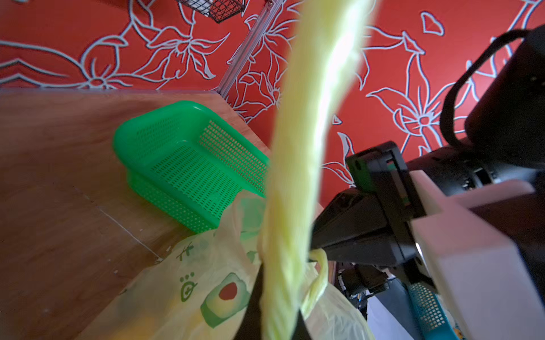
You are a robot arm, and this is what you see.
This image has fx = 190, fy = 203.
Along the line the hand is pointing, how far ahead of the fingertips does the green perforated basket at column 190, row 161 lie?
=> 35.8 cm
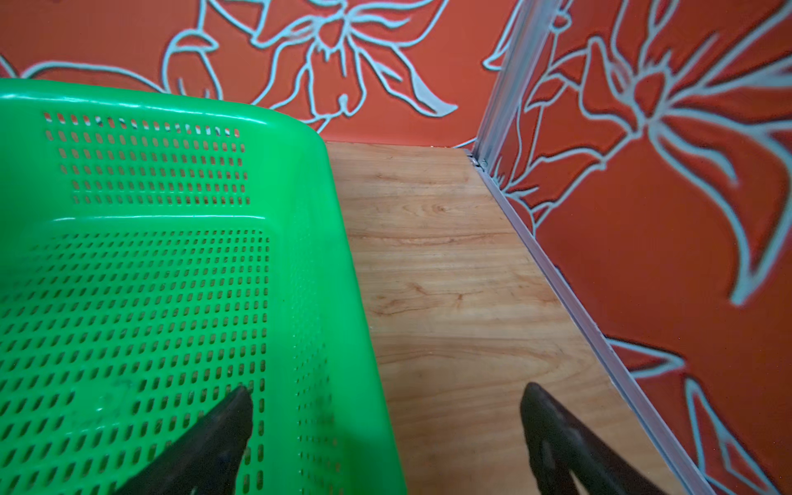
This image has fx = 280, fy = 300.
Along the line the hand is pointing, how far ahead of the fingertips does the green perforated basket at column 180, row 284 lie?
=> 12.2 cm
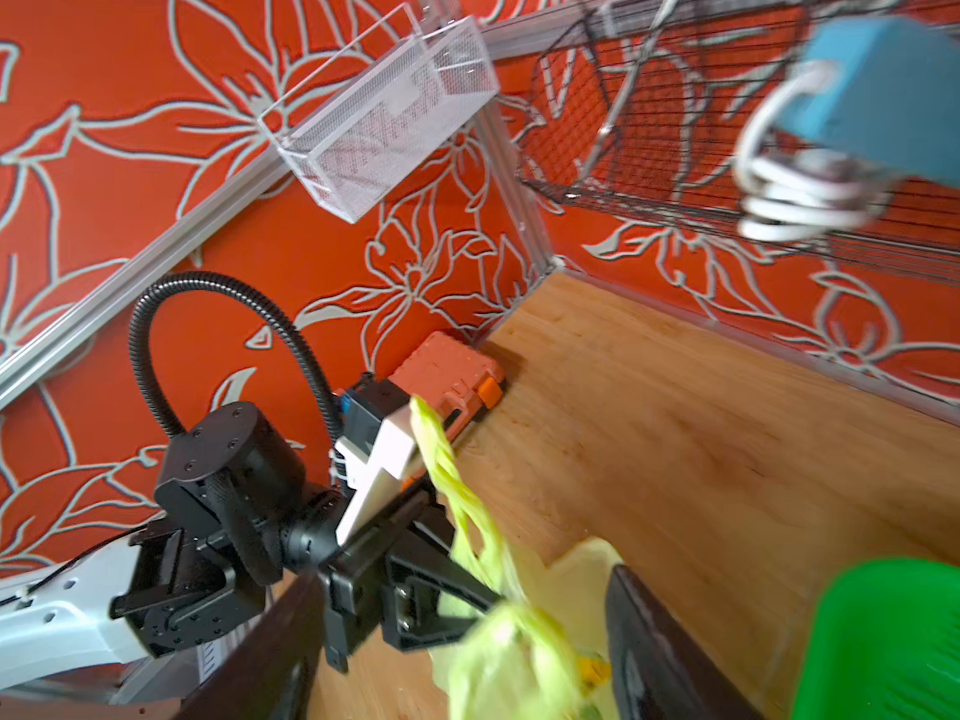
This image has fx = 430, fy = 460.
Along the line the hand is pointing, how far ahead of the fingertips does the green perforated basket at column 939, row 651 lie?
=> 13.0 cm
